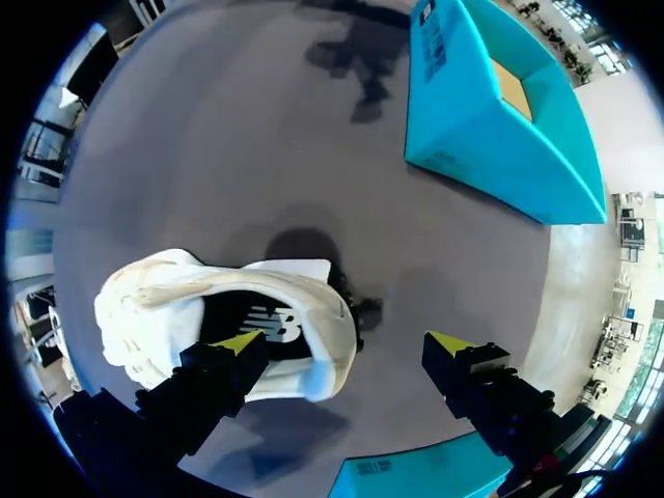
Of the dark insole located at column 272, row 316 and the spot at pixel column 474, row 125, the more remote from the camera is the dark insole located at column 272, row 316.
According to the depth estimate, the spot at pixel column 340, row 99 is 20 centimeters from the camera.
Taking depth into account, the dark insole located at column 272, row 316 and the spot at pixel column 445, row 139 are 20 centimeters apart.
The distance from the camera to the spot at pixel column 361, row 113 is 20 centimeters.
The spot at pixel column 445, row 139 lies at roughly 15 centimeters from the camera.
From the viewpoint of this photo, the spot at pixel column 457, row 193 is 23 centimeters away.
